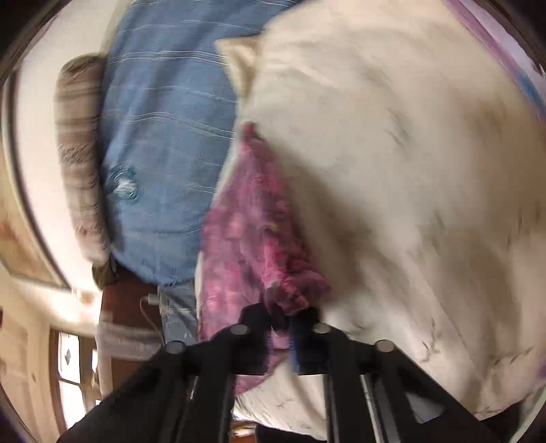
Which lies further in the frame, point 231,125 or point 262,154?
point 231,125

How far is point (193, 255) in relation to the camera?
660 millimetres

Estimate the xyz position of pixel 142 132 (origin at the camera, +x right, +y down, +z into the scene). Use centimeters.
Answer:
(-32.2, -24.0, 38.3)

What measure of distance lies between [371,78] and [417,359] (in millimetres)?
155

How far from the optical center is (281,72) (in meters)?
0.203

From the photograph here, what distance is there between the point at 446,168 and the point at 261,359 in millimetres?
110

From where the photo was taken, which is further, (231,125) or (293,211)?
(231,125)

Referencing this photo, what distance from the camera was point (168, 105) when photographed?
346 mm

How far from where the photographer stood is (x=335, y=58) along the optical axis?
118 millimetres

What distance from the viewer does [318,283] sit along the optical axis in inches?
4.11

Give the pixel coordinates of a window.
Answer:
[73, 371]

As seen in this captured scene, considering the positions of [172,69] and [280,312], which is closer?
[280,312]

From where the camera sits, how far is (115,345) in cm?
63.2

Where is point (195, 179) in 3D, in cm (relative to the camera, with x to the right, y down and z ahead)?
(-20.2, -13.1, 47.6)

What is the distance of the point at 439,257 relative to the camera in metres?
0.067

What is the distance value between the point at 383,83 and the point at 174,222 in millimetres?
615

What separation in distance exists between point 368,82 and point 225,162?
1.288 feet

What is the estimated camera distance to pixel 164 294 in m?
0.788
